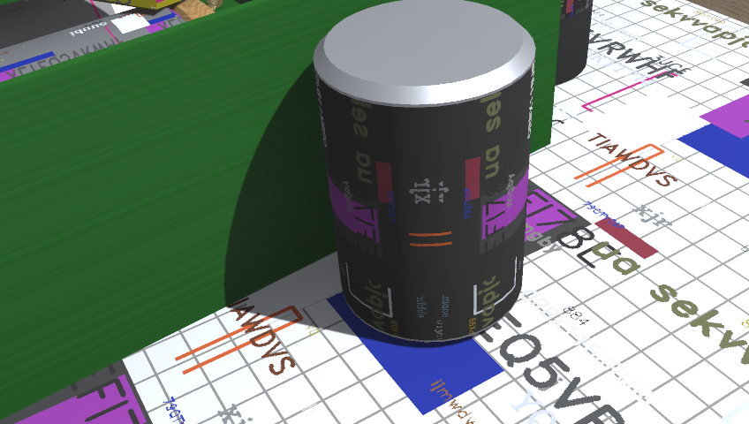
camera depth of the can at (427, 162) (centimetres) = 25
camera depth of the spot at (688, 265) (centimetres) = 33
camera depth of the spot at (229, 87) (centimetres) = 28
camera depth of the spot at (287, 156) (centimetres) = 31
